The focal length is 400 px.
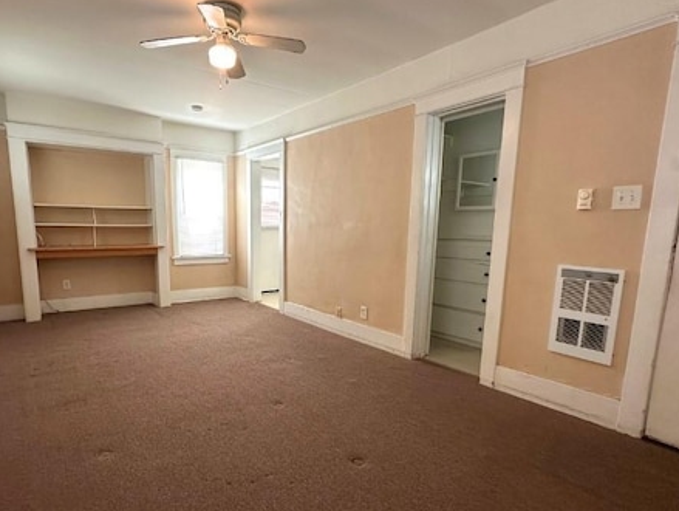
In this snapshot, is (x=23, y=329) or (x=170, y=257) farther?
(x=170, y=257)

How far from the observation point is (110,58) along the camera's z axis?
3.13 meters

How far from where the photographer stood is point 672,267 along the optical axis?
2236mm

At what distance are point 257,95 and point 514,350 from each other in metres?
3.29

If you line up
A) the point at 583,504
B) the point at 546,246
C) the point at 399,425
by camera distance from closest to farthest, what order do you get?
the point at 583,504
the point at 399,425
the point at 546,246

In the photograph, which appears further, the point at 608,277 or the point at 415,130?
the point at 415,130

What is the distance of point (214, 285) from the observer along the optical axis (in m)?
5.70

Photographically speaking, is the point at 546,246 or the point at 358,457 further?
the point at 546,246

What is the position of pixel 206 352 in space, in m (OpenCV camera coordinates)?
(-1.17, 0.85, 3.34)

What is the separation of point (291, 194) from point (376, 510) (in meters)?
3.70

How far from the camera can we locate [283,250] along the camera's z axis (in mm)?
4859

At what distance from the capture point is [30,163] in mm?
4359

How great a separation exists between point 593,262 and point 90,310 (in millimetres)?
5132

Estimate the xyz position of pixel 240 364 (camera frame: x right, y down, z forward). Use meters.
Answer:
(-0.80, 0.88, 3.08)

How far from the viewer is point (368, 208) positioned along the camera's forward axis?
3828mm

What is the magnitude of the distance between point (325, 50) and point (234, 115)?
2110 mm

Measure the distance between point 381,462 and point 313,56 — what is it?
2.88 metres

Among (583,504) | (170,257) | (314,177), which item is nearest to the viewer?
(583,504)

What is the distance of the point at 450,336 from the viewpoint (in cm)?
411

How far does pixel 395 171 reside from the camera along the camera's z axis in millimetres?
3582

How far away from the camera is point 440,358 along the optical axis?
353cm

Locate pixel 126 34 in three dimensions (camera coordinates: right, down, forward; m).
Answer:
(-1.49, -1.51, 2.76)

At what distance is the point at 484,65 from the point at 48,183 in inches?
186
